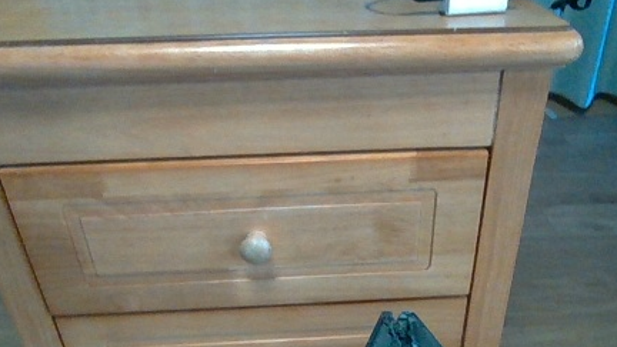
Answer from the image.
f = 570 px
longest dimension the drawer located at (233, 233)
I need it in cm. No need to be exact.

37 cm.

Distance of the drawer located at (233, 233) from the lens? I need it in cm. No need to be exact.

46 cm.

